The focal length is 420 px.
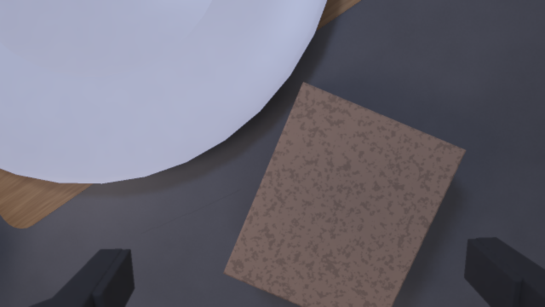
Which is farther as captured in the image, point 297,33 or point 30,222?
point 30,222

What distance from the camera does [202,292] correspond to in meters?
0.234

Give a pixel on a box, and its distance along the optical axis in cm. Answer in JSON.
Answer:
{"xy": [341, 205], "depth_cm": 17.3}

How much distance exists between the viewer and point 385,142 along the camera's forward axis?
0.558 ft

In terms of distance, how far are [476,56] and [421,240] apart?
103mm

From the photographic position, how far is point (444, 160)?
0.170 metres

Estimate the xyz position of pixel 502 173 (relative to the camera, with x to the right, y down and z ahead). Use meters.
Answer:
(0.120, 0.010, 0.219)

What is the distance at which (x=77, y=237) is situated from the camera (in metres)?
0.234

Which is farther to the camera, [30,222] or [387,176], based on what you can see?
[30,222]

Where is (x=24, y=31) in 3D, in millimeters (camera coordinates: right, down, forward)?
(-129, -63, 219)

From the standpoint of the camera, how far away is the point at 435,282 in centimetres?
22.7

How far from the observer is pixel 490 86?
21.5 cm

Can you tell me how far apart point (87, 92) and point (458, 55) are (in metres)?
0.191

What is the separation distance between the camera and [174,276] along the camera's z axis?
0.234m

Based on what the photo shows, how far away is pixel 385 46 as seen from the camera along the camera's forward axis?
8.49 inches

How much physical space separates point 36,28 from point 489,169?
0.246m

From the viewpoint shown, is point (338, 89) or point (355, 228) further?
point (338, 89)

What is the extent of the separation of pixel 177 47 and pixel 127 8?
0.106 feet
